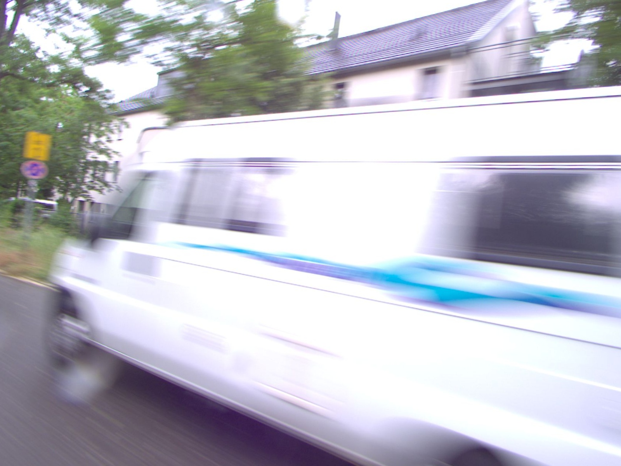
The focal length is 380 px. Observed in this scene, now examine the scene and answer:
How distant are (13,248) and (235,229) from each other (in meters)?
10.6

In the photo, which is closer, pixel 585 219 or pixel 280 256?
pixel 280 256

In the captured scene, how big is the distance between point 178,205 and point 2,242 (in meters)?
10.5

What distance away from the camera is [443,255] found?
193 centimetres

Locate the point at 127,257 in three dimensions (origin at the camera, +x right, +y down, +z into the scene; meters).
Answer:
(-1.55, 0.20, 3.25)

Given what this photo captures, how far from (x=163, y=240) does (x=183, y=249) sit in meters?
0.28

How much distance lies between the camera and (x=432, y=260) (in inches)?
78.4

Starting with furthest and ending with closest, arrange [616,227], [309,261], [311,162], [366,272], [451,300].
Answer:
[616,227], [311,162], [309,261], [366,272], [451,300]

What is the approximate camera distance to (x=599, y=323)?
63.2 inches

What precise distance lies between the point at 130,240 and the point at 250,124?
1.86 m

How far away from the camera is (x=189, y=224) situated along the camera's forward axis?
2993 millimetres

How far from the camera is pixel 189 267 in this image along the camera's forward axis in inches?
112

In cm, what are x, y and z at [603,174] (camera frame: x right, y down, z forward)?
(130, -25, 169)

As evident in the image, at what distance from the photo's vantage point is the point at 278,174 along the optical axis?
265cm

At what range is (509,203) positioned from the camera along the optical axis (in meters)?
3.20

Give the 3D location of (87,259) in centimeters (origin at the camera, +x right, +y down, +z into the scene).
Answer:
(-208, 24, 359)

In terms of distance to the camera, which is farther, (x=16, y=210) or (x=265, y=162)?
(x=16, y=210)

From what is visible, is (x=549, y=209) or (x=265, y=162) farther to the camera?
(x=549, y=209)

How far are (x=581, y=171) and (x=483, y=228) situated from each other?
1.86m

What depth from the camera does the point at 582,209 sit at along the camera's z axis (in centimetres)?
313

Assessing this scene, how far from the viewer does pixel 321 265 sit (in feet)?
7.48

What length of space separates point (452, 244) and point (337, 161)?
0.87 meters

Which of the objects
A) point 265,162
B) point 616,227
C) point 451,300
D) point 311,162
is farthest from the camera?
point 616,227
